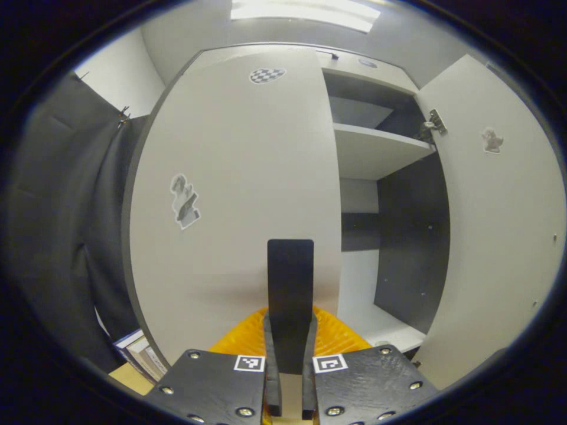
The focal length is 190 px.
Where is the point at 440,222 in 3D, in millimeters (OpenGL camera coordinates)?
(84, -6, -75)

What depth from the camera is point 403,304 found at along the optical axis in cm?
9.9

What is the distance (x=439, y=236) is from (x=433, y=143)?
0.06 m

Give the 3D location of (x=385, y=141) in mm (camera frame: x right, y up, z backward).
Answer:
(50, 40, -77)

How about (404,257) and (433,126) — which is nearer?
(433,126)

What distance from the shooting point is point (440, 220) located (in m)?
0.07

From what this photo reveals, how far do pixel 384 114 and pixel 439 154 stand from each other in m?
0.07

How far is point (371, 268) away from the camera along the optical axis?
151 mm

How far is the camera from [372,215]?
15.6 centimetres

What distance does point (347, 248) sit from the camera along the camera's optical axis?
0.503ft

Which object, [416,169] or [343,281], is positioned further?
[343,281]

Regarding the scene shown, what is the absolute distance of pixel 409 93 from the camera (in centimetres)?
7.7

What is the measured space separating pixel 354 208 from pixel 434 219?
7.9 centimetres

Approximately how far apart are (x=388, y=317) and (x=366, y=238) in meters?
0.08

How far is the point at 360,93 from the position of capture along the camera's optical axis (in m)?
0.09

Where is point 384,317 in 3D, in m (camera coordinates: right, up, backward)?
(0.077, -0.091, -0.108)

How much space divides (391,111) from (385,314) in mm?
178

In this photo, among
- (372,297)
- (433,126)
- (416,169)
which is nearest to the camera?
(433,126)

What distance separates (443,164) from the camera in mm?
69

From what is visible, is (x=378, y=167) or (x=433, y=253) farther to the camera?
(x=378, y=167)

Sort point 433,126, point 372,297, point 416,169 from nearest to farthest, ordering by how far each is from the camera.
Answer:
point 433,126 → point 416,169 → point 372,297

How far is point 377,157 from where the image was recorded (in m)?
0.10

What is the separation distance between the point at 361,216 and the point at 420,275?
0.265 feet
